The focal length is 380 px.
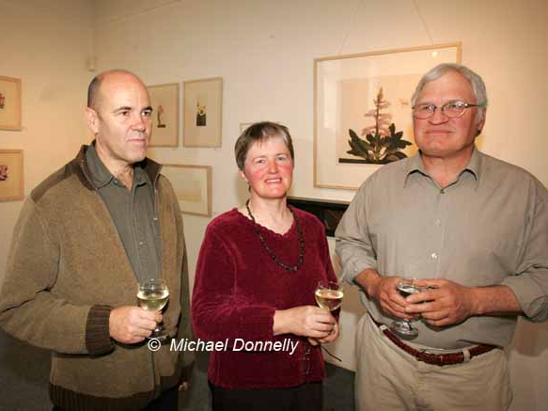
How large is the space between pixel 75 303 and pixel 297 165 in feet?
7.70

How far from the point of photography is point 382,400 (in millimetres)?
1815

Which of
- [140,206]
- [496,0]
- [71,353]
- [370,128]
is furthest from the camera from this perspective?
[370,128]

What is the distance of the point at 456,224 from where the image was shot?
66.8 inches

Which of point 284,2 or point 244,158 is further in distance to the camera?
point 284,2

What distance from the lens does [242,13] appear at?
12.3ft

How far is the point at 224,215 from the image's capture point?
175 centimetres

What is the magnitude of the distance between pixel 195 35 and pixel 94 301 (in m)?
3.43

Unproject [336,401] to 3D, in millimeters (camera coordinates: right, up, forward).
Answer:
(485, -1529, 3013)

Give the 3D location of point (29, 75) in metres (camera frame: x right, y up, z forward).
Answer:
(-2.86, 1.52, 4.48)

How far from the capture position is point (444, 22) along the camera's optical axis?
2693mm

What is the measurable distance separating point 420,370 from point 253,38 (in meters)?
3.19

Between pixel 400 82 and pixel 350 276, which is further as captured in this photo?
pixel 400 82

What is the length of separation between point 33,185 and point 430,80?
4617 millimetres

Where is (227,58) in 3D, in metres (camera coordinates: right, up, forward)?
(-0.48, 1.49, 3.91)

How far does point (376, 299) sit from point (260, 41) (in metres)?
2.78

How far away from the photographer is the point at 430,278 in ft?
5.39

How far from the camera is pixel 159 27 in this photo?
4.44 metres

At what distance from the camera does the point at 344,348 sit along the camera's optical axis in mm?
3418

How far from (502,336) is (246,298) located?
113 centimetres

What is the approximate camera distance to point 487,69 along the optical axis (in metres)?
2.58

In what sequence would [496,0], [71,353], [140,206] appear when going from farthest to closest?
[496,0] → [140,206] → [71,353]

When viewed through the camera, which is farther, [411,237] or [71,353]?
[411,237]
